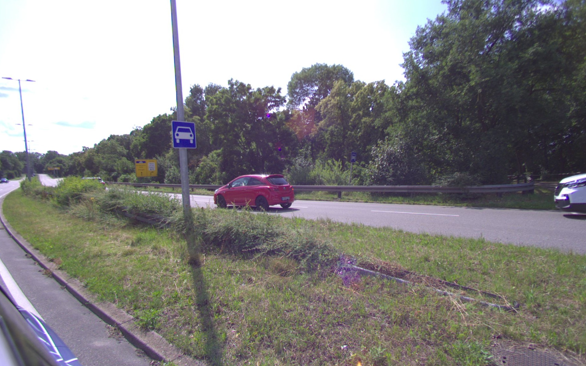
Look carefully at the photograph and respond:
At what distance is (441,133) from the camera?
15632mm

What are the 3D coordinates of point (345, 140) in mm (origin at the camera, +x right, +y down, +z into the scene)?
(6831, -5435, 40284)

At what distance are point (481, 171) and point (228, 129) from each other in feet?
60.5

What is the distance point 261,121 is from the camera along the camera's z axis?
25.9 metres

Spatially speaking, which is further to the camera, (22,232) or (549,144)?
(549,144)

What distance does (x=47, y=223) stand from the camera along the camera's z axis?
9.89 m

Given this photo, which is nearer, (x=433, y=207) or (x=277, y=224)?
(x=277, y=224)

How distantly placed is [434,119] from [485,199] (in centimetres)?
474

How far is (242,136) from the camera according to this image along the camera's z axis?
2401 cm

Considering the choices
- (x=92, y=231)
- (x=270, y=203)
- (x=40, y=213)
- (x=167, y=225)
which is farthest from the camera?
(x=40, y=213)

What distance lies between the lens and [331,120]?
131 ft

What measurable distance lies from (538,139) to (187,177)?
38163mm

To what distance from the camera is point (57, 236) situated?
7.70m

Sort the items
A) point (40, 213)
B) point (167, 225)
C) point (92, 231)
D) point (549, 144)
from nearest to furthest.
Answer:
point (167, 225) < point (92, 231) < point (40, 213) < point (549, 144)

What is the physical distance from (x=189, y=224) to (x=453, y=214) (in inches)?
328

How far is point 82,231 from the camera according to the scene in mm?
8147

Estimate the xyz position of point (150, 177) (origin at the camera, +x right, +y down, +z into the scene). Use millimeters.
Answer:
(-18901, -716, 40265)

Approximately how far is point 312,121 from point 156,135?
44597mm

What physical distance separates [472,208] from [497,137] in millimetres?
4411

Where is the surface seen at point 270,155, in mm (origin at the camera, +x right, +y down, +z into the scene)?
(-1853, -2230, 25670)

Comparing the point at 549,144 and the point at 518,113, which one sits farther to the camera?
the point at 549,144

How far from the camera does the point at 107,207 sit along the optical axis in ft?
31.1

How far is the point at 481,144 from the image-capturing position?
579 inches
